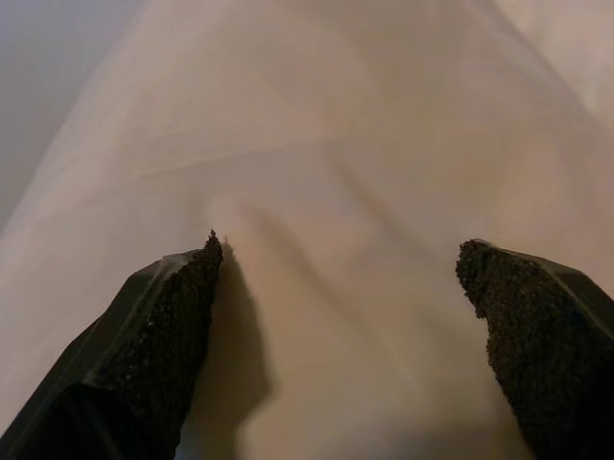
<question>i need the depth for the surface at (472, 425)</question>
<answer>0.085 m</answer>
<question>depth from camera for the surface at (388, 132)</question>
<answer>0.131 m</answer>
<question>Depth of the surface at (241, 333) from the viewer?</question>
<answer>0.096 m</answer>
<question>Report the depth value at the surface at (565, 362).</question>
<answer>0.067 m</answer>
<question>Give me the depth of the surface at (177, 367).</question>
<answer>0.076 m</answer>
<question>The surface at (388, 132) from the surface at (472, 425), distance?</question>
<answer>0.089 m</answer>
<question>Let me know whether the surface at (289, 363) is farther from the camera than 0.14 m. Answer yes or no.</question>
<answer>no</answer>
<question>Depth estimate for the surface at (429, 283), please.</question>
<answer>0.104 m</answer>
